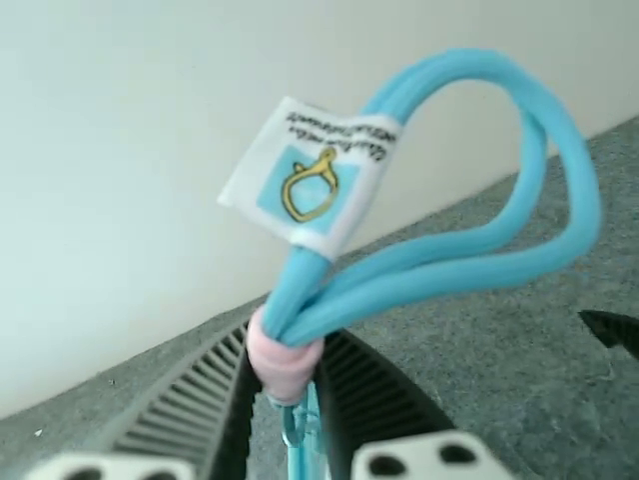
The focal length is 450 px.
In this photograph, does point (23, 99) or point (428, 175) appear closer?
point (23, 99)

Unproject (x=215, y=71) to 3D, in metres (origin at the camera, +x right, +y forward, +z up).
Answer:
(-0.098, 0.430, 0.164)

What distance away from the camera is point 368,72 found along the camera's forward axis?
470 millimetres

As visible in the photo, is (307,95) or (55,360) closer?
(307,95)

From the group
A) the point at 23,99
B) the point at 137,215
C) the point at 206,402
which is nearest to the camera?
the point at 206,402

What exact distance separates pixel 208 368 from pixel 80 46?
394 millimetres

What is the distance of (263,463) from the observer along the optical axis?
0.423 meters

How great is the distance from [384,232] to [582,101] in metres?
0.290

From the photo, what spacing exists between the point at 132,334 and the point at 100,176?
22.9 cm

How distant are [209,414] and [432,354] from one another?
377 millimetres

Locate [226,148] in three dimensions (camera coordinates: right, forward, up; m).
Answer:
(-0.097, 0.477, 0.101)

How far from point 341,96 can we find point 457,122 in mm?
150

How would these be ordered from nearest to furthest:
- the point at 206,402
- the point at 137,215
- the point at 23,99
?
the point at 206,402 → the point at 23,99 → the point at 137,215

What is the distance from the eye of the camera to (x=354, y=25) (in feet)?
1.440

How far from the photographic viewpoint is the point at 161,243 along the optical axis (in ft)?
1.723

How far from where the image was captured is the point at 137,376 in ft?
1.817

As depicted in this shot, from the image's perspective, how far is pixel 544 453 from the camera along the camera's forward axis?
0.349 metres

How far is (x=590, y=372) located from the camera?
0.375m

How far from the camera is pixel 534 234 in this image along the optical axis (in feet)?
1.585

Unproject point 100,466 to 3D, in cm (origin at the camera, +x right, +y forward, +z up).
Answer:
(-3.4, 7.1, -3.5)

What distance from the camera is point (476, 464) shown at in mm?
71

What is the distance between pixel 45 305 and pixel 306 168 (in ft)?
1.810
